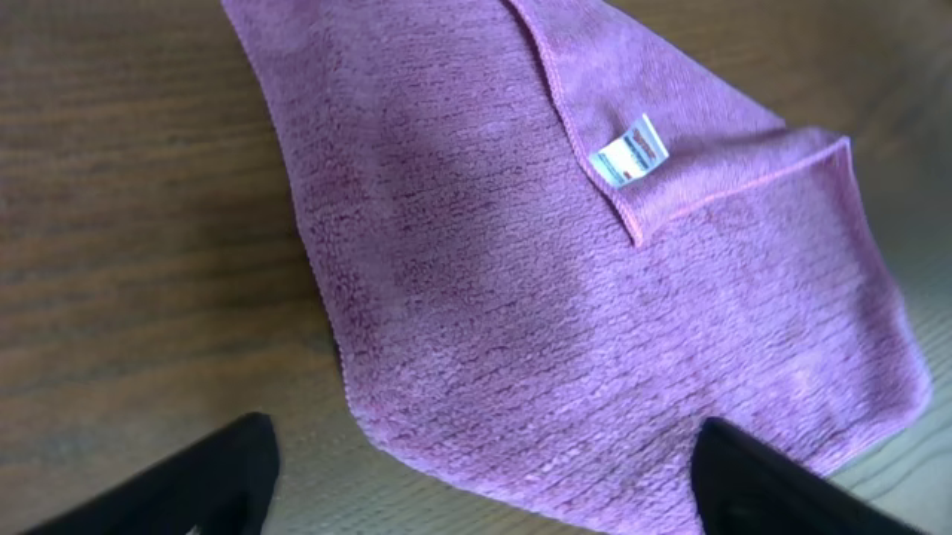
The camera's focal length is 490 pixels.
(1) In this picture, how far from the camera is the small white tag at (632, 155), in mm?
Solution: 227 millimetres.
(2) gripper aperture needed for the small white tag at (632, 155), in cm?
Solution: 2.1 centimetres.
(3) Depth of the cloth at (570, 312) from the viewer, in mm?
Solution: 203 millimetres.
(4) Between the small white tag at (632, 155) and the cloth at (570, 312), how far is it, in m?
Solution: 0.083 metres.
